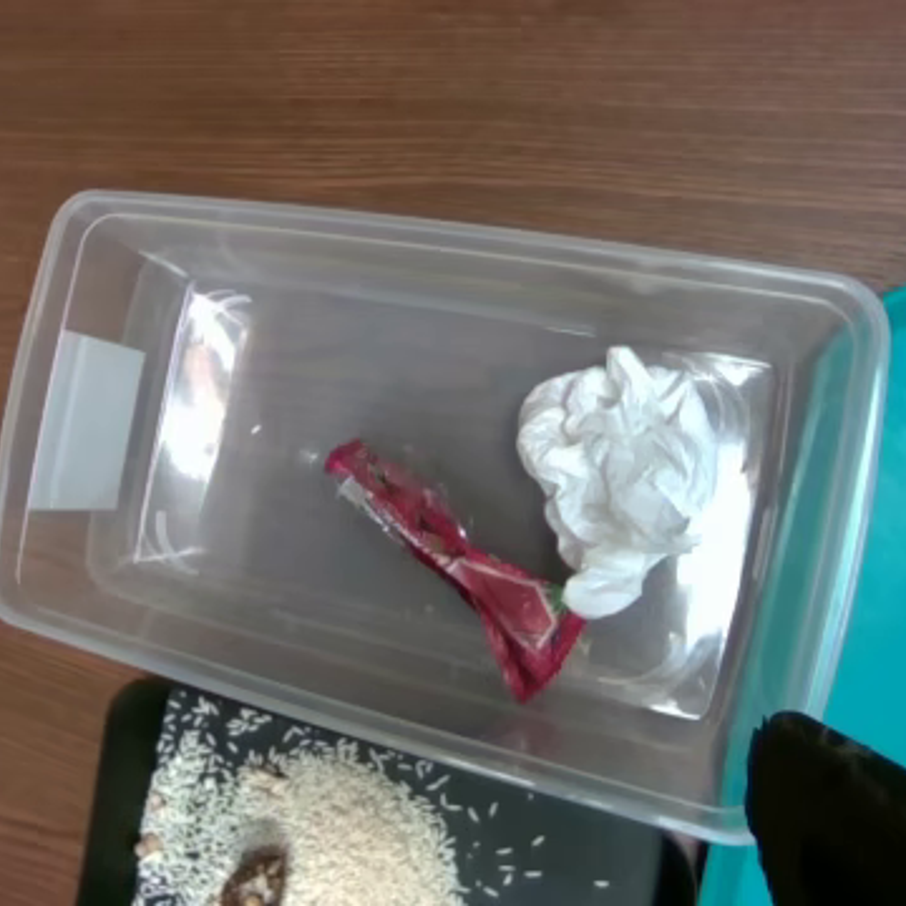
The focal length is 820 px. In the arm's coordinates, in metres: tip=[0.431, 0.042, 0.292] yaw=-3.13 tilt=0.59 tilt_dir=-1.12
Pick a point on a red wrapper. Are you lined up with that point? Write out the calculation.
Red wrapper: pixel (529, 627)
Where the gripper would land: (530, 578)
Error right in the picture ≈ 0.000 m
Error up in the picture ≈ -0.021 m
Picture right, in the arm's axes = (cos(yaw), sin(yaw)) = (cos(-3.13), sin(-3.13)) = (-1.000, -0.012)
Picture up, in the arm's axes = (-sin(yaw), cos(yaw)) = (0.012, -1.000)
Move = error right × picture right + error up × picture up = 0.000 × (-1.000, -0.012) + (-0.021) × (0.012, -1.000) = (0.000, 0.021) m
Target = tip + move = (0.431, 0.042) + (0.000, 0.021) = (0.431, 0.063) m
Length of the move = √(0.000² + 0.021²) = 0.021 m
Lined up (within 0.02 m)? 0.021 ≥ 0.02, so no
